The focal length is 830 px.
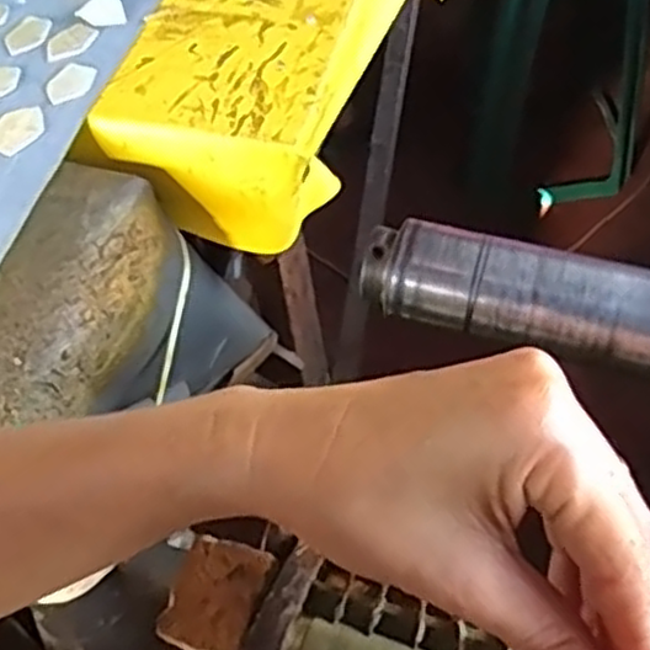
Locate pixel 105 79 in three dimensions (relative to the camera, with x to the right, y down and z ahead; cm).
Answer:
(-20.4, -22.9, 76.2)

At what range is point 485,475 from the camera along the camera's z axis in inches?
8.30

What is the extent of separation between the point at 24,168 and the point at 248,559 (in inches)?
18.77

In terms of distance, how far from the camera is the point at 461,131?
1629 mm

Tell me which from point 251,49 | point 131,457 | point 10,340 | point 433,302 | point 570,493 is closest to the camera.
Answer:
point 570,493

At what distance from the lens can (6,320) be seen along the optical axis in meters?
0.621

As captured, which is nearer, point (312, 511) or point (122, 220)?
point (312, 511)

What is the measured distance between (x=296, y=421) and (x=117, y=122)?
0.559m

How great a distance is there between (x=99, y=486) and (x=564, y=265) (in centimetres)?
17.6

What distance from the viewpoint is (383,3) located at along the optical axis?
2.901 feet

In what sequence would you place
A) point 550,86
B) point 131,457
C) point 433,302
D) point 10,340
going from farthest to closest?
1. point 550,86
2. point 10,340
3. point 433,302
4. point 131,457

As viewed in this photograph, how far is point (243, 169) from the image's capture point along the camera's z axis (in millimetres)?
718

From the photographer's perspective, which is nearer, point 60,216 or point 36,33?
point 60,216

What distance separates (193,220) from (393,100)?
0.463 metres

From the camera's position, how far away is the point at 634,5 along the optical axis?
1.473 meters

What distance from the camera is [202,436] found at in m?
0.238

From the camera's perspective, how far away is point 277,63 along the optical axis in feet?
2.499

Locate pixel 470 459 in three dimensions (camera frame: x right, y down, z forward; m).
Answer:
(0.036, 0.033, 0.211)

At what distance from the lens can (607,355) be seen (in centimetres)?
29.5

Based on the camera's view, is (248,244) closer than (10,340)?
No

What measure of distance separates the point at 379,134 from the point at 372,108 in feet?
0.150

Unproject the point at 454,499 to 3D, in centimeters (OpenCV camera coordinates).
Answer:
(3.3, 4.4, 21.6)
